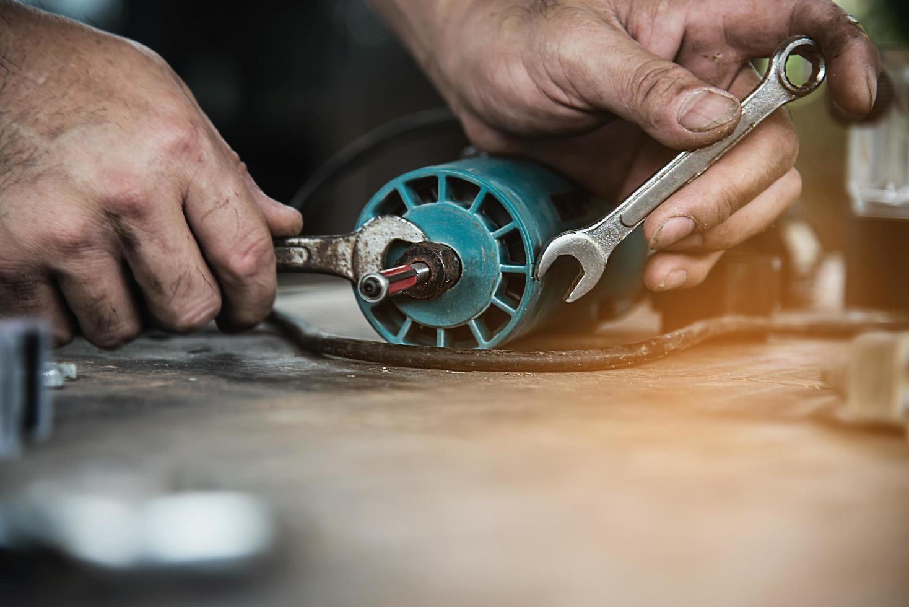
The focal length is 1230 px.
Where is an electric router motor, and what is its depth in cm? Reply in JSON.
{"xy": [495, 255], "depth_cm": 51.7}
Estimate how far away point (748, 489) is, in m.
0.359
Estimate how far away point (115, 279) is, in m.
0.533
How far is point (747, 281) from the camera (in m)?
0.641
